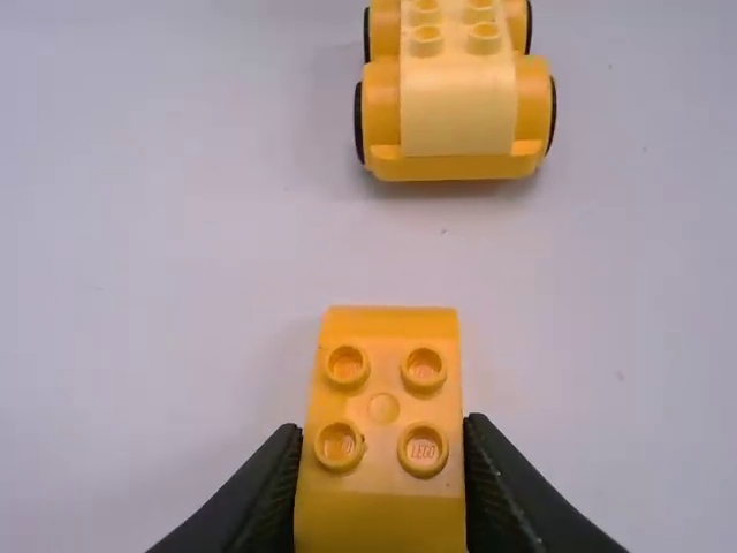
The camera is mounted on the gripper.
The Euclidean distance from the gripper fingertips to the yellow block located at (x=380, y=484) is 1.4 centimeters.
